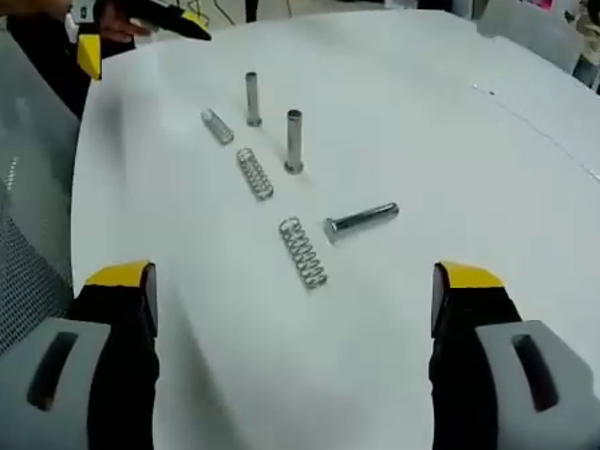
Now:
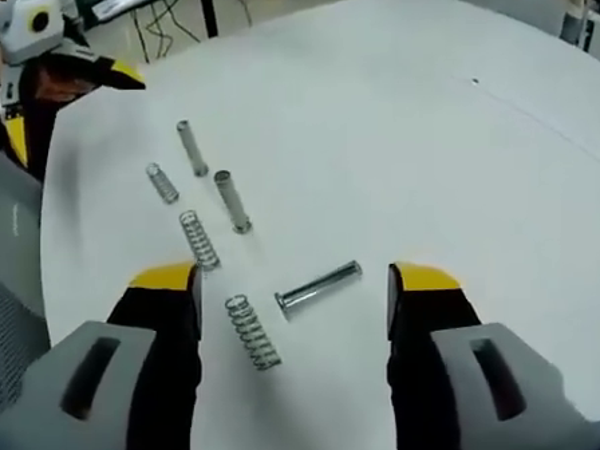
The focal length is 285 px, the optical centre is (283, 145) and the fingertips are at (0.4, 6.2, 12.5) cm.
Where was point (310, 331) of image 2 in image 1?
[354, 256]
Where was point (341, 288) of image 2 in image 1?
[383, 224]
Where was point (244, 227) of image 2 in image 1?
[296, 168]
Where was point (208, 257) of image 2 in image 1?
[264, 188]
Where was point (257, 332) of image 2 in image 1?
[308, 253]
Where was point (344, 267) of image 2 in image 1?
[386, 207]
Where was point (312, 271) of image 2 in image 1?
[357, 206]
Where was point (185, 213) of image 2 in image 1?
[242, 150]
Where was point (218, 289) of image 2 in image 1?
[272, 215]
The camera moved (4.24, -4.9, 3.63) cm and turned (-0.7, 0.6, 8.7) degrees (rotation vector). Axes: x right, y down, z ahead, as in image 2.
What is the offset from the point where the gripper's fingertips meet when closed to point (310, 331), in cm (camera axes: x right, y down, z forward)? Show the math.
Match in image 1: (354, 256)
Lens distortion: too large to triangulate
Depth: about 14.9 cm
Right of the camera: about 1.6 cm
Down from the camera: about 11.6 cm
Offset = (right, down, depth) - fingertips = (1.6, 11.6, 14.9) - (0.4, 6.2, 12.5) = (1.2, 5.4, 2.4) cm
Would closing now pinch that exact spot? no
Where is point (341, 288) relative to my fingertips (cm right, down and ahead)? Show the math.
Match in image 1: (383, 224)
Lens distortion: too large to triangulate
Depth: about 16.9 cm
Right of the camera: about 3.9 cm
Down from the camera: about 9.5 cm
Offset = (right, down, depth) - fingertips = (3.9, 9.5, 16.9) - (0.4, 6.2, 12.5) = (3.5, 3.3, 4.4) cm
Would closing now pinch that exact spot? no
